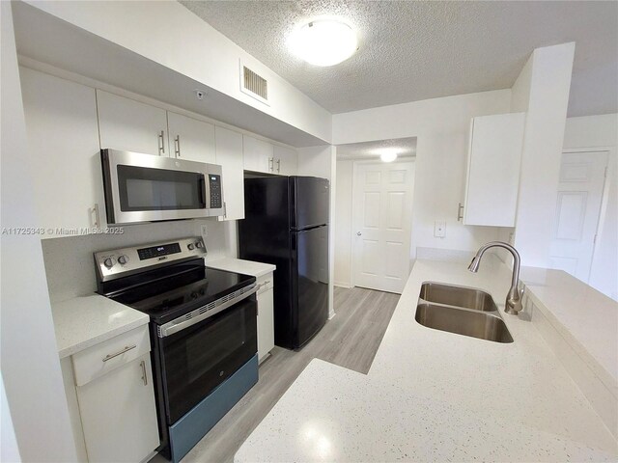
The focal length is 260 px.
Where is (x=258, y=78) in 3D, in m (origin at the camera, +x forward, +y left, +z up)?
(1.67, 0.33, 0.99)

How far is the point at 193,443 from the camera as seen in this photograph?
151cm

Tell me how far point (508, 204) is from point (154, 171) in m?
2.24

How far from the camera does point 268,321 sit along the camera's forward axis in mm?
2266

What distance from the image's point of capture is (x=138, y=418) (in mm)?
1304

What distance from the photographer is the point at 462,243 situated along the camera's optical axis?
7.57 ft

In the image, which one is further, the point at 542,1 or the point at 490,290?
the point at 490,290

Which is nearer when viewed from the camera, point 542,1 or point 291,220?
point 542,1

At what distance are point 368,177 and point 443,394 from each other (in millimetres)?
3462

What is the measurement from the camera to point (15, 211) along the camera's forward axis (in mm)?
806

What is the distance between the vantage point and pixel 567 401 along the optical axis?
0.75 meters

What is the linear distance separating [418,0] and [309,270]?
79.2 inches

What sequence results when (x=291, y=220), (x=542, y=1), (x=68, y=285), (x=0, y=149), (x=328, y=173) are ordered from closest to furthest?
(x=0, y=149) → (x=542, y=1) → (x=68, y=285) → (x=291, y=220) → (x=328, y=173)

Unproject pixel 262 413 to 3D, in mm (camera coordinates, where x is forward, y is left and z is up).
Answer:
(1767, 322, -1251)

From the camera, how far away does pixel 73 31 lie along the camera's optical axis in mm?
905

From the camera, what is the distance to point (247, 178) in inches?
95.2

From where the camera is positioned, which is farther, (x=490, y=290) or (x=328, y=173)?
(x=328, y=173)

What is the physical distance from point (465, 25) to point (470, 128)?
2.28ft

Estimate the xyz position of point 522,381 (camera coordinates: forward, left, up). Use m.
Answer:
(0.84, -0.70, -0.49)

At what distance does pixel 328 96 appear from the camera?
7.34 feet

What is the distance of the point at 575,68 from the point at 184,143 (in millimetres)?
2670

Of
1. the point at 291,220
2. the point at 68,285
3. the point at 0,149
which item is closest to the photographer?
the point at 0,149

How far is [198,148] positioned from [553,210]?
2343mm
